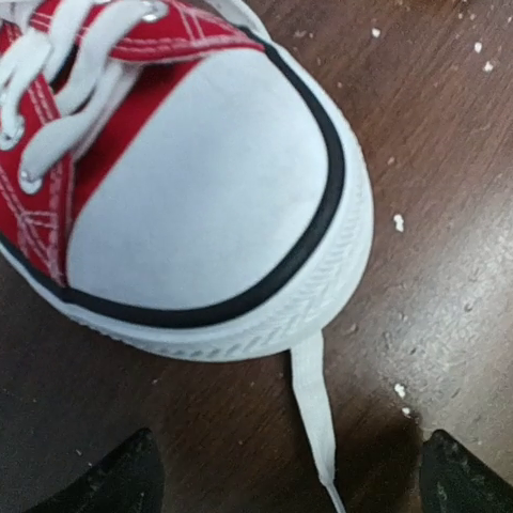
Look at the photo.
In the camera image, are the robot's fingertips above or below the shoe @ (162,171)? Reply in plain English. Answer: The robot's fingertips appear below the shoe @ (162,171) in the camera image.
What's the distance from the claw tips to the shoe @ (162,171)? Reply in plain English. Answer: From the end effector fingertips to the shoe @ (162,171) it is 8 cm.
